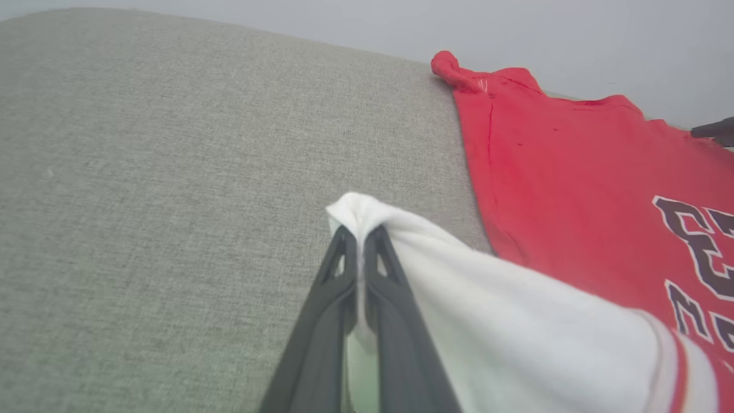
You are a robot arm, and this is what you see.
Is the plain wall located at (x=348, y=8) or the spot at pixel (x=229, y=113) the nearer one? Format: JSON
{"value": "spot at pixel (x=229, y=113)"}
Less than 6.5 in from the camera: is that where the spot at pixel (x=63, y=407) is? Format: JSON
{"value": true}
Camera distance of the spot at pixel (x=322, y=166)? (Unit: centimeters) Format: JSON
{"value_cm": 19.1}
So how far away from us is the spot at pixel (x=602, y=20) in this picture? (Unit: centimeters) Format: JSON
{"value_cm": 46.5}
